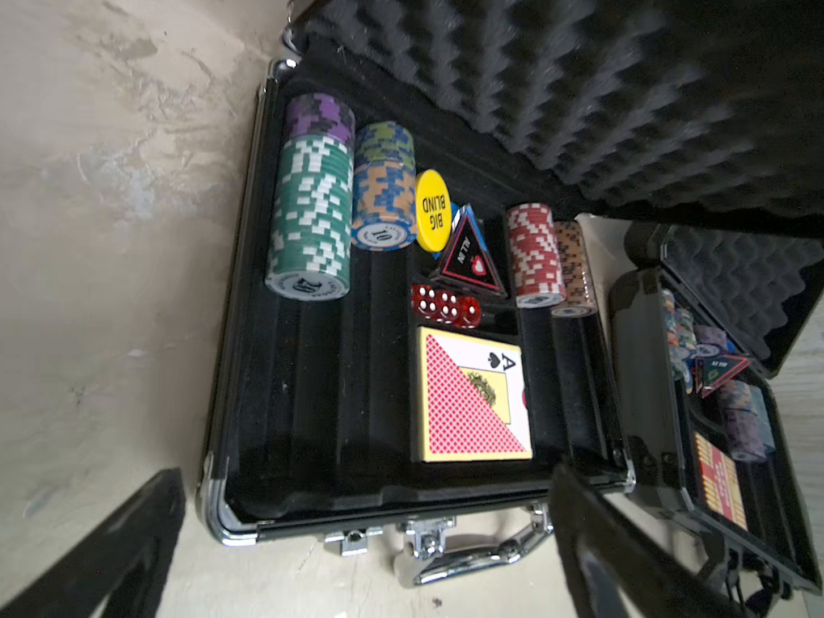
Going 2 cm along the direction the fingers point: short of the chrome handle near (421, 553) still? Yes
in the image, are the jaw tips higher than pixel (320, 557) Yes
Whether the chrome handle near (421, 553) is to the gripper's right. Yes
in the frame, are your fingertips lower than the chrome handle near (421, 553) No
